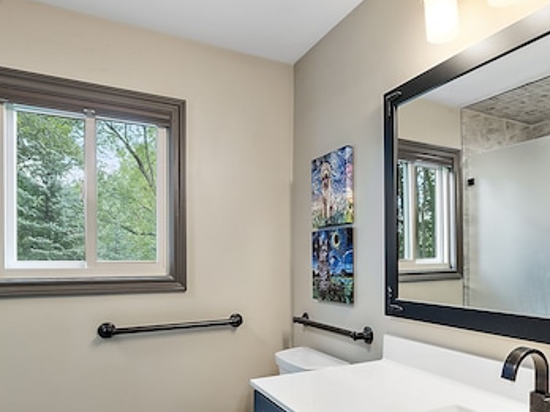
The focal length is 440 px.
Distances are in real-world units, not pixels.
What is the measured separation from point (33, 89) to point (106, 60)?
0.33 meters

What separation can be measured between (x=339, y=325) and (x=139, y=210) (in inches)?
45.5

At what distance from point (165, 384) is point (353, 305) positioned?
1029 mm

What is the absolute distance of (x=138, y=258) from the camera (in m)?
2.33

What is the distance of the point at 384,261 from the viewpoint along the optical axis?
1.67 meters

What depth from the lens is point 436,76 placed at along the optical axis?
1.45 meters

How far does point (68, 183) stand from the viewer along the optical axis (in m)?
2.27

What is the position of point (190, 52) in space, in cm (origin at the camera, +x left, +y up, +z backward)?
(40, 76, -244)

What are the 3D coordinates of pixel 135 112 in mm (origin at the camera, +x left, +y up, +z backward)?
(639, 430, -2321)

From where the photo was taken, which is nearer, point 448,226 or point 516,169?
point 516,169

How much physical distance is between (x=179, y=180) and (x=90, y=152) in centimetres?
41

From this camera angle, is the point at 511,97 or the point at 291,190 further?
the point at 291,190

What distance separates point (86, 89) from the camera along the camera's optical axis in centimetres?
225

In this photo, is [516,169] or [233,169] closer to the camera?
[516,169]

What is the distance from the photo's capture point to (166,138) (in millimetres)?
2404

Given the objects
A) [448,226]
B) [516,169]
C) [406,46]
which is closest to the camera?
[516,169]

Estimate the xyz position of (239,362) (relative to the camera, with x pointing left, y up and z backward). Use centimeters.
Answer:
(18, -84, -232)

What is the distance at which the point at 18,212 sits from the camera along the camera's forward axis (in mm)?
2182

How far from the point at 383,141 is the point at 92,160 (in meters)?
1.40

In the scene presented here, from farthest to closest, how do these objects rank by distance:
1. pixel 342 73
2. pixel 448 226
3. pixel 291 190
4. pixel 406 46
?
pixel 291 190
pixel 342 73
pixel 406 46
pixel 448 226

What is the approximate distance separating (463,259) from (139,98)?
1722mm

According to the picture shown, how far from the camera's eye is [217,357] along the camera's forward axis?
229 cm

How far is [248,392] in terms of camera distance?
2.30 meters
